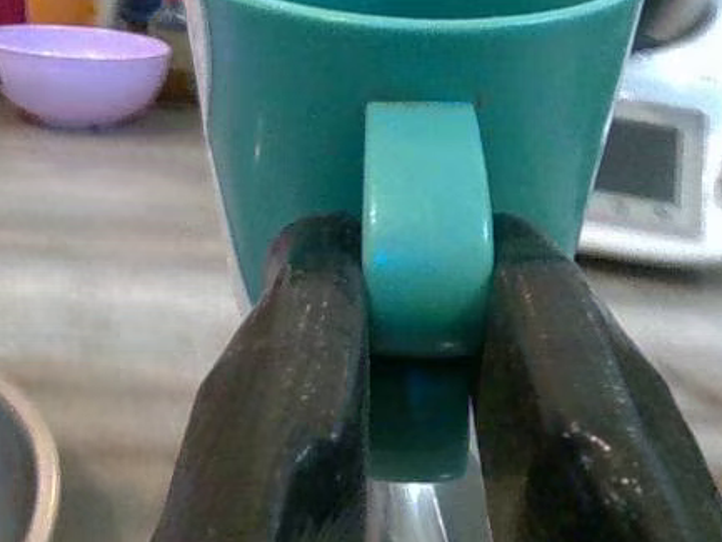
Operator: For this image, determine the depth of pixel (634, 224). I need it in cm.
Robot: 38.2 centimetres
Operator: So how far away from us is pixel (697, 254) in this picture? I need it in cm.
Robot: 37.6 centimetres
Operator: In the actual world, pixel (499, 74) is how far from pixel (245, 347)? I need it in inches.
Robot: 1.9 inches
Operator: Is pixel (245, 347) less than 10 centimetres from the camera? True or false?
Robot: True
